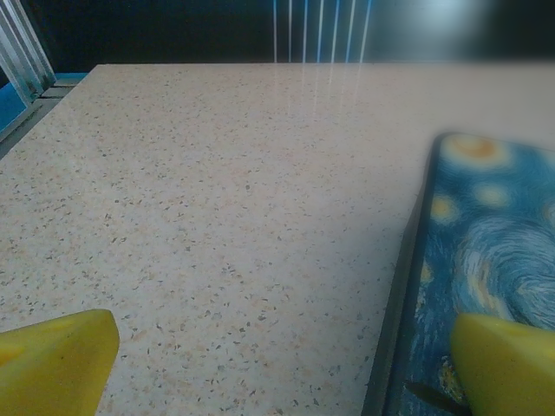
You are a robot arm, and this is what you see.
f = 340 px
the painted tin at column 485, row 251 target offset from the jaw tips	Right 3 inches, then up 0 inches, then forward 1 inch.
